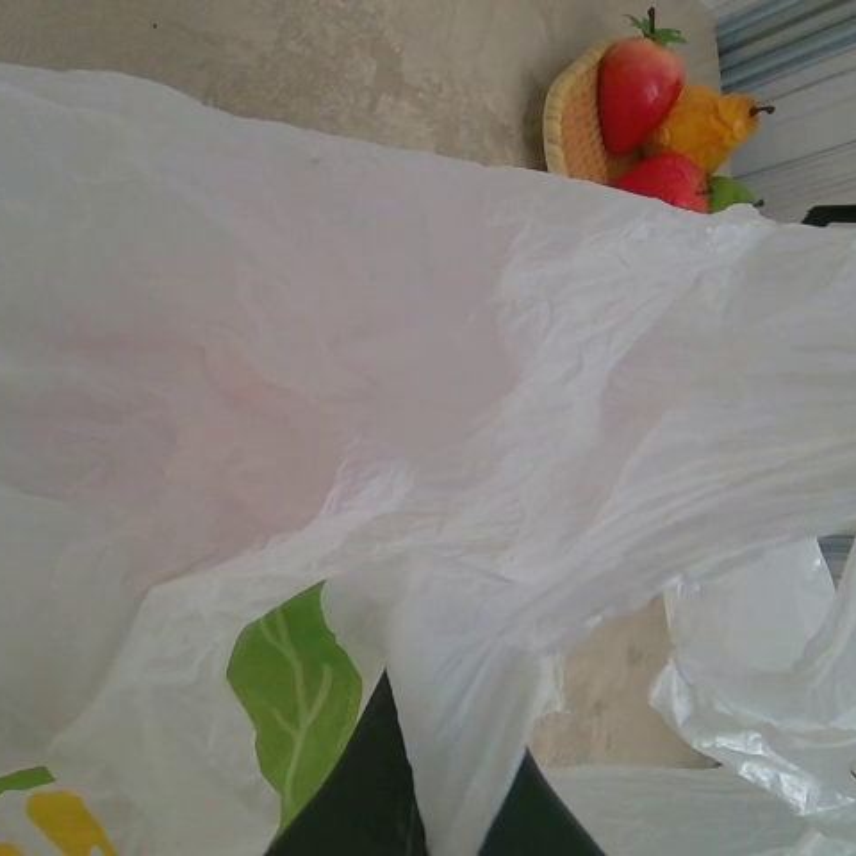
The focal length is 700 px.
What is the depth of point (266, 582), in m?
0.223
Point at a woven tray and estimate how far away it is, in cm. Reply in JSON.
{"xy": [573, 143], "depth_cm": 45.2}
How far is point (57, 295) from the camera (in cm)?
22.2
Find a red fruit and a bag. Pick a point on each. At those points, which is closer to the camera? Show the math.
Red fruit: at (641, 72), depth: about 45.6 cm
Bag: at (257, 414), depth: about 24.8 cm
Depths: 24.8 < 45.6
Closer: bag
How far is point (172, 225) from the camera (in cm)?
23.4
